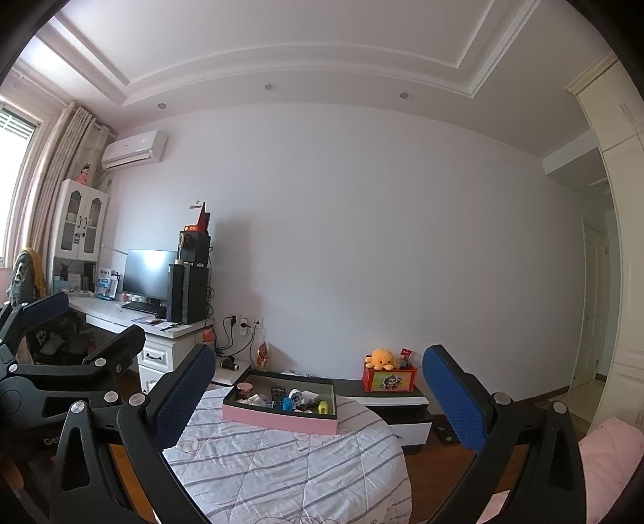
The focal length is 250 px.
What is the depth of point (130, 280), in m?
1.546
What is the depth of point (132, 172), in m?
1.798
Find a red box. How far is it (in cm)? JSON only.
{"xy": [383, 381], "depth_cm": 142.4}
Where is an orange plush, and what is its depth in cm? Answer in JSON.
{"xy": [381, 359], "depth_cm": 144.9}
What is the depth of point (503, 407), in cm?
6.5
